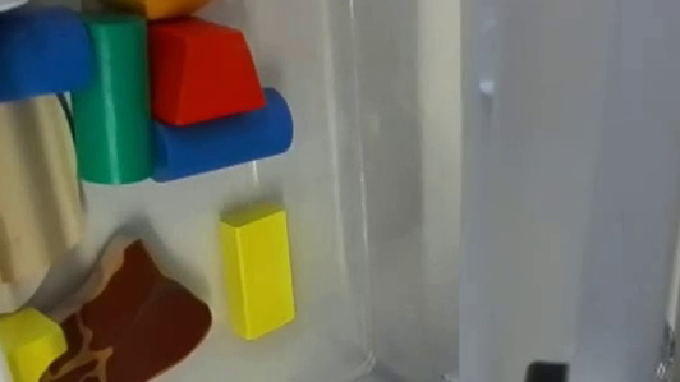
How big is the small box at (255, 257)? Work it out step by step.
Real span: about 6.2 cm
Edge pixels: (251, 206), (263, 333)
Span in the image = sqrt((263 - 251)^2 + (333 - 206)^2) = 128 px
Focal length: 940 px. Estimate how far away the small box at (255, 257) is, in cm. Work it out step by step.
Depth = focal length * real span / span in the image = 940 * 6.2 / 128 = 45.5 cm
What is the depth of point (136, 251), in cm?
39.3
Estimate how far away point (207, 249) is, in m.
0.435
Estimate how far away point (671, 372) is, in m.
0.628
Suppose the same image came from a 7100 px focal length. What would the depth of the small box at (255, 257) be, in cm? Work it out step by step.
Depth = focal length * real span / span in the image = 7100 * 6.2 / 128 = 343.9 cm
